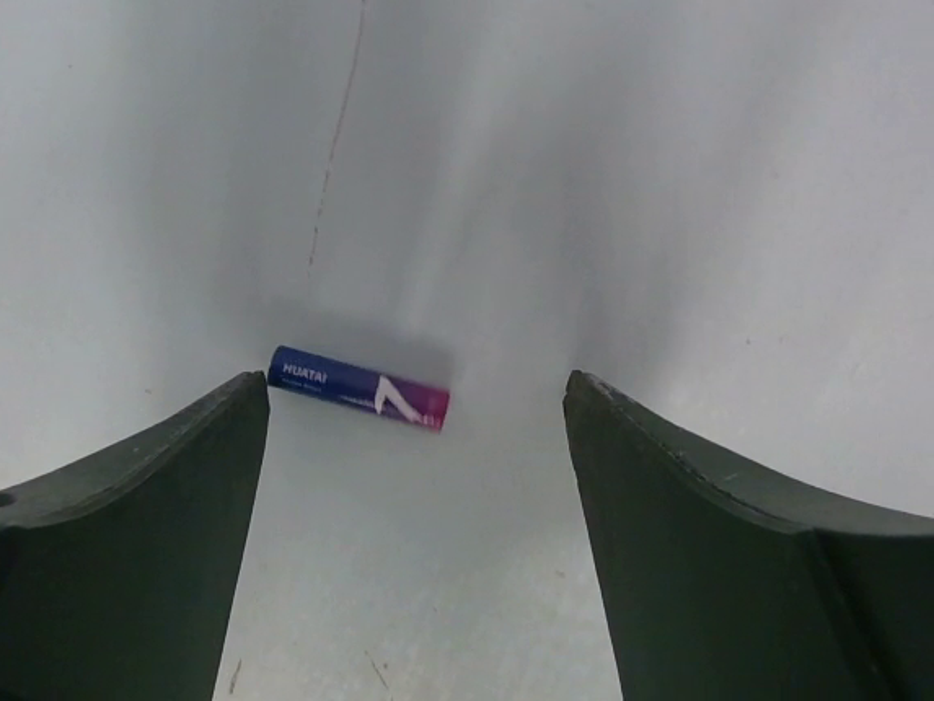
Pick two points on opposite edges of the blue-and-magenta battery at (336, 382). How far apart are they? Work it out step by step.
Actual size ≈ 4.4 cm
Edge pixels: (271, 365), (446, 411)
Size in the image = √((446 - 271)² + (411 - 365)²) = 181 px
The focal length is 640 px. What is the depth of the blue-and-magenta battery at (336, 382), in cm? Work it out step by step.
Depth = focal length × actual size / size in the image = 640 × 4.4 / 181 = 15.6 cm
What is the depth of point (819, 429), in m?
0.15
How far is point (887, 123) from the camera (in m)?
0.15
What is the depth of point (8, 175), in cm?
16.3
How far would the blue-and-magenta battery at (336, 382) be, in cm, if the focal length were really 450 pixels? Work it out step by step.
Depth = focal length × actual size / size in the image = 450 × 4.4 / 181 = 10.9 cm
